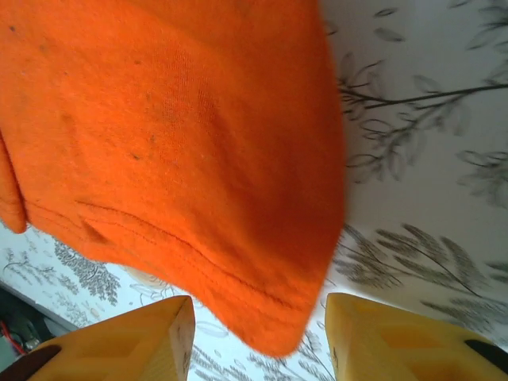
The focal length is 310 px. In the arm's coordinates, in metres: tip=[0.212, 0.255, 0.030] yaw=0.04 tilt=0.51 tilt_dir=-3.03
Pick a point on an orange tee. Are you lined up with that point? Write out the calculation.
Orange tee: pixel (175, 127)
Going straight down, the gripper lands at: (278, 281)
Error right in the picture ≈ -0.038 m
Error up in the picture ≈ 0.048 m
Picture right, in the arm's axes = (cos(yaw), sin(yaw)) = (cos(0.04), sin(0.04)) = (0.999, 0.040)
Picture up, in the arm's axes = (-sin(yaw), cos(yaw)) = (-0.040, 0.999)
Move = error right × picture right + error up × picture up = -0.038 × (0.999, 0.040) + 0.048 × (-0.040, 0.999) = (-0.040, 0.046) m
New position = tip + move = (0.212, 0.255) + (-0.040, 0.046) = (0.172, 0.301) m
Distance to move = √((-0.040)² + 0.046²) = 0.061 m
Lined up (within 0.02 m)? 0.061 ≥ 0.02, so no
